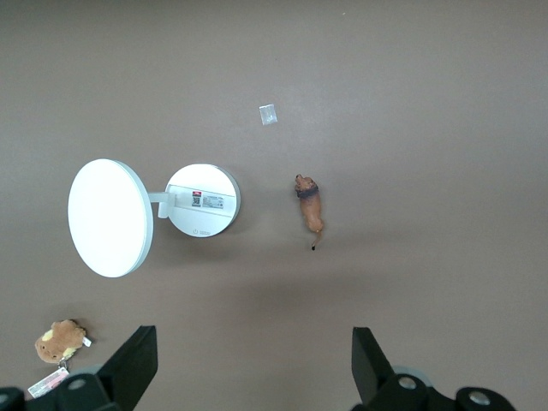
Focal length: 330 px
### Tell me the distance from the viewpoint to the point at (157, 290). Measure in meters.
Its depth is about 0.587 m.

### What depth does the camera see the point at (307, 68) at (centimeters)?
Maybe 52.4 cm.

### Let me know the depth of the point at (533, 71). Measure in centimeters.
Somewhere near 50.3 cm.

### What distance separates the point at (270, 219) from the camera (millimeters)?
Depth: 559 mm.

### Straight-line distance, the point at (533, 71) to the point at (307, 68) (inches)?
It comes to 13.6 in.

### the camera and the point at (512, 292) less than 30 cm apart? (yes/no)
No.

